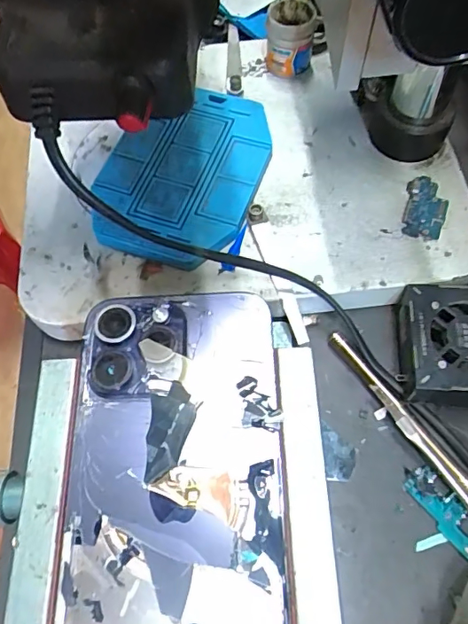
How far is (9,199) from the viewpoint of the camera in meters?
1.317

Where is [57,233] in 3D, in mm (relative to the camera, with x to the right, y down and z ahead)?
(-100, -44, 279)

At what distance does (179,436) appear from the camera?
0.597 feet

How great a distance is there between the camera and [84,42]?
0.178m

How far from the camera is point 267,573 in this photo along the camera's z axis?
0.161 m

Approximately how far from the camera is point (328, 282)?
10.15 inches

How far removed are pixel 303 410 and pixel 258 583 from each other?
0.059 meters

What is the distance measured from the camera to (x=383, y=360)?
265 millimetres

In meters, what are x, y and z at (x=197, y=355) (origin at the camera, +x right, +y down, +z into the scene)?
(-0.014, 0.017, 0.194)

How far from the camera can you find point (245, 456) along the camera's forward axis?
0.179m

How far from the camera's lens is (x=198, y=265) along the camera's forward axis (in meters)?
0.263

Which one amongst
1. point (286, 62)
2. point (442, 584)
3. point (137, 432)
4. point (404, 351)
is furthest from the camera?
point (286, 62)

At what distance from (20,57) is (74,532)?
0.171m

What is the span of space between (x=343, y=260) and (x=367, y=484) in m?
0.114

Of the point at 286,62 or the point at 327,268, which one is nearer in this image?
the point at 327,268

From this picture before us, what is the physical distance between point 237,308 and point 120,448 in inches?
2.79

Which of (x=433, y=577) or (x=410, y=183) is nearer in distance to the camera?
(x=433, y=577)

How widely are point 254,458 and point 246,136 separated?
19.1 cm

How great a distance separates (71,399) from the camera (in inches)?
7.54

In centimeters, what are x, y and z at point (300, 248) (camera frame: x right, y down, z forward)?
(3.6, -3.4, 26.7)

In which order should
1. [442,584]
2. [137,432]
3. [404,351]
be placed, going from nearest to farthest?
[137,432] < [442,584] < [404,351]

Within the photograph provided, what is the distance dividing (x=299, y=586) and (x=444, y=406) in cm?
12.9

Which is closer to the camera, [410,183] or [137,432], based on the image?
[137,432]
